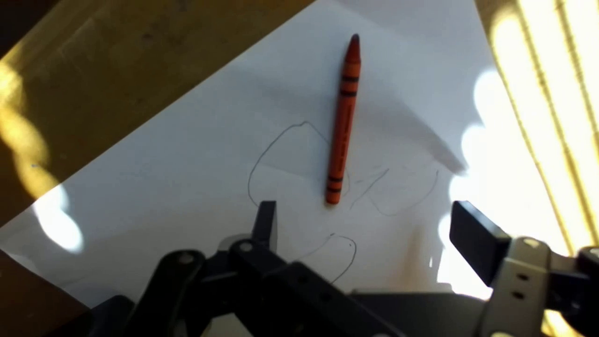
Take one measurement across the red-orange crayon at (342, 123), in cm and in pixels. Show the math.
Physical size ~ 8.7 cm
Opposite edges: (332, 204), (355, 34)
Size in pixels = sqrt((355 - 332)**2 + (204 - 34)**2) = 172 px
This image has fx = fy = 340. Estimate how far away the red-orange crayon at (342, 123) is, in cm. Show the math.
Distance = focal length * physical size / size in pixels = 340 * 8.7 / 172 = 17.2 cm
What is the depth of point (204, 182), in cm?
18.5
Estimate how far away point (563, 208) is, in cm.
19.9
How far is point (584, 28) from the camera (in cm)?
15.3
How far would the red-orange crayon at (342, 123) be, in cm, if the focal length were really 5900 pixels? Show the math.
Distance = focal length * physical size / size in pixels = 5900 * 8.7 / 172 = 298.4 cm
